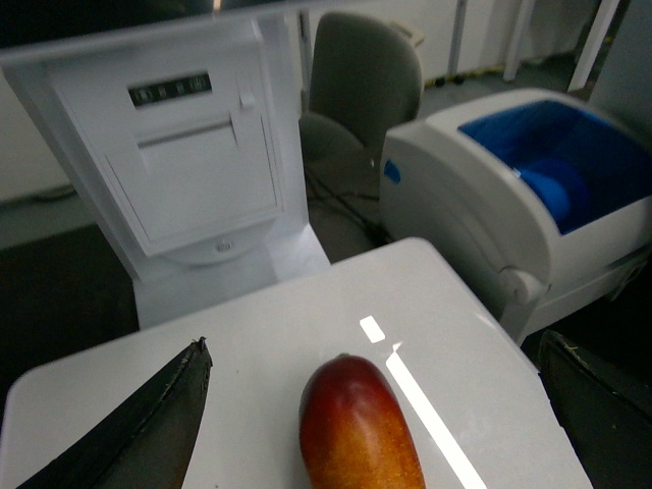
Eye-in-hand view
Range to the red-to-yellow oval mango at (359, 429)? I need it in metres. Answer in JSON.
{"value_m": 0.206}
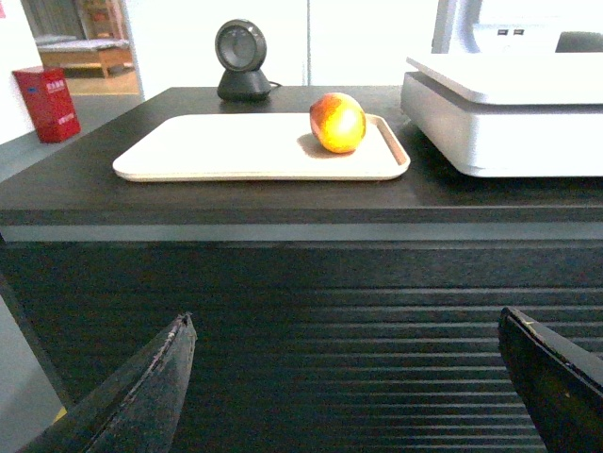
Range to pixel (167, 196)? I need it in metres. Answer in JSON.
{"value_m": 0.351}
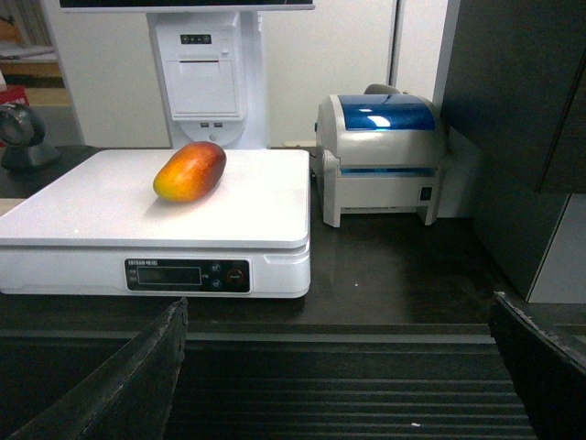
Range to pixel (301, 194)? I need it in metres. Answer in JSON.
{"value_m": 0.464}
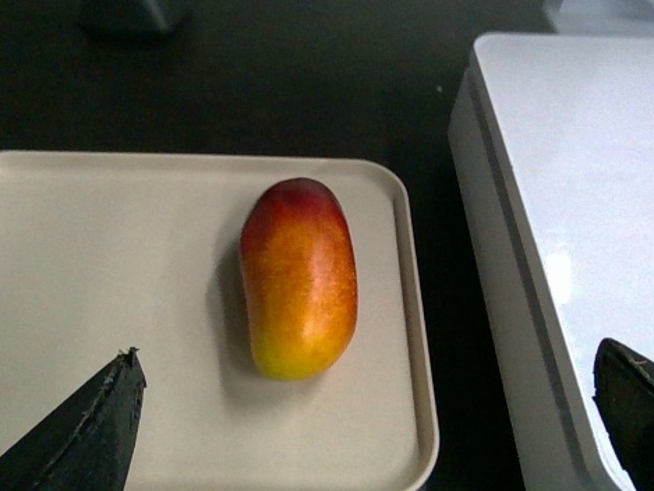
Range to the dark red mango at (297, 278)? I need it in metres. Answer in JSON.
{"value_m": 0.268}
